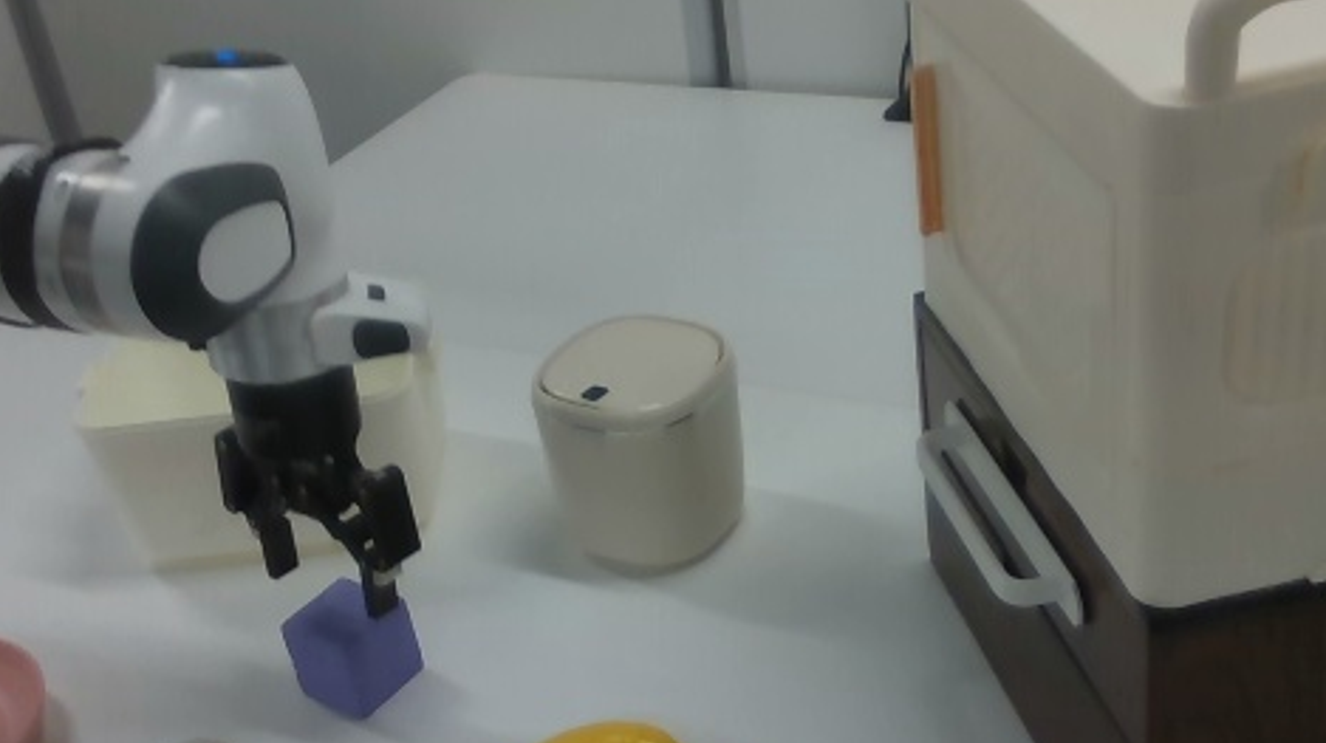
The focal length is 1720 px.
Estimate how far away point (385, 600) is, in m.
1.06
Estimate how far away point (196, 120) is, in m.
0.89
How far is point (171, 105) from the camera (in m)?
0.90
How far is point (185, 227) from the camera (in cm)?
85.6
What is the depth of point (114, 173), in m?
0.87
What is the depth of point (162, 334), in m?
0.88
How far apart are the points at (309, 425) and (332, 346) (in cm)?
5.3
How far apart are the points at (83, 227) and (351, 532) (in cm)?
26.2
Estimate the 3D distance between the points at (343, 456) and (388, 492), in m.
0.04
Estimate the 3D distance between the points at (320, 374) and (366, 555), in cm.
11.3
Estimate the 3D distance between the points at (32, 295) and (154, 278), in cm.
7.9
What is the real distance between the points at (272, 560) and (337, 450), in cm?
12.9
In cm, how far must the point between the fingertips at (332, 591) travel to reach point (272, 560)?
4.6
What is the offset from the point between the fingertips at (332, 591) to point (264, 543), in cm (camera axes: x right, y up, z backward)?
-4.4, 3.1, -0.4
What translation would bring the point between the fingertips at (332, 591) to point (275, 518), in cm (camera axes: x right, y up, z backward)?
-3.8, 4.7, -0.6
